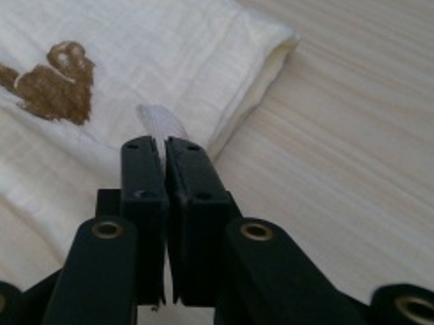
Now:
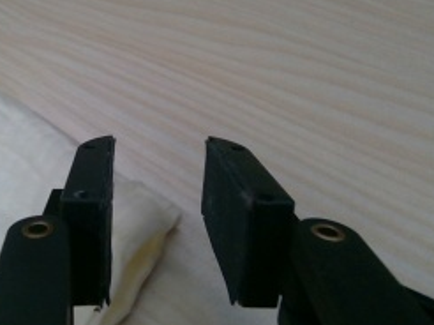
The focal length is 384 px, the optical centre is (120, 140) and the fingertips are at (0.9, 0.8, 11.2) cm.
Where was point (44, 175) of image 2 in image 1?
[189, 4]
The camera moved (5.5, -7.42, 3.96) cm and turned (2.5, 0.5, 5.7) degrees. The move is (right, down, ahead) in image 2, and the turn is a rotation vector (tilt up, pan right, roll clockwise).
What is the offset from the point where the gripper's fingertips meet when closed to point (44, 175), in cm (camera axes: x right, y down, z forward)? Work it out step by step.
Match in image 1: (189, 4)
Lens distortion: small
Corrected for the turn = (189, 4) rotated by (-2.5, -0.5, -5.7) degrees = (172, 17)
Parallax in y = 17 − 175 = -158 px
Pixels from centre = 17 − 140 = -123 px
Depth = (focal length × move down − pixels from centre × move ahead) ÷ parallax = (384 × (-7.42) − (-123) × 3.96) ÷ (-158) = (-2849.28 − (-487.08)) ÷ (-158) = -2362.2 ÷ (-158) = 15.0 cm
Right of the camera = (x − centre x) × depth ÷ focal length = (44 − 120) × 15.0 ÷ 384 = -3.0 cm
Down from the camera = (y − centre y) × depth ÷ focal length = (175 − 140) × 15.0 ÷ 384 = 1.4 cm
From the fingertips = (right, down, depth) − fingertips = (-3.0, 1.4, 15.0) − (0.9, 0.8, 11.2) = (-3.9, 0.6, 3.8) cm
Between the fingers? no
